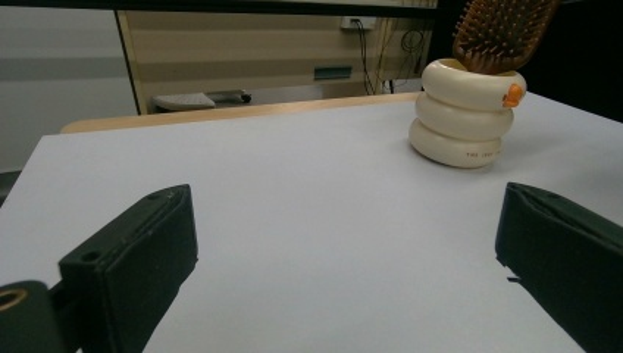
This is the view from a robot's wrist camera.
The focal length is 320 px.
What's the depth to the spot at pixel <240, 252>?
Looks like 8.8 inches.
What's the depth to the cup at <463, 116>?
Looks like 12.4 inches.
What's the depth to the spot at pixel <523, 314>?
Looks like 7.6 inches.
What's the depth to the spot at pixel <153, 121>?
Looks like 17.2 inches.
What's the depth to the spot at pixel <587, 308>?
Looks like 2.6 inches.
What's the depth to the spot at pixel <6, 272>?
Looks like 7.7 inches.
